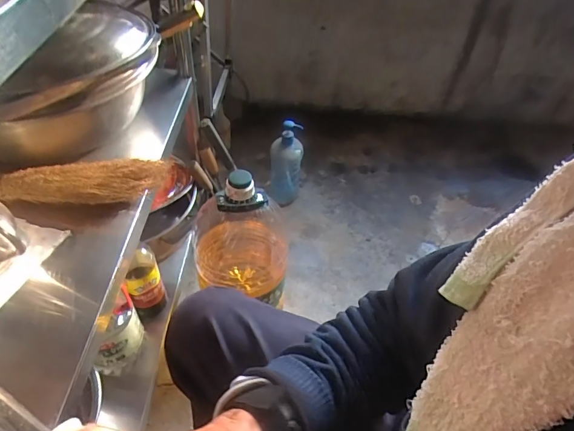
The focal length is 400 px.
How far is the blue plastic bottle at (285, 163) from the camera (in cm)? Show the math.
Edge pixels: (291, 120), (280, 206)
Actual span ≈ 26.2 cm
Apparent span = √((291 − 280)² + (206 − 120)²) = 87 px
Distance from the camera = focal length × actual span ÷ apparent span = 400 × 26.2 ÷ 87 = 120.5 cm
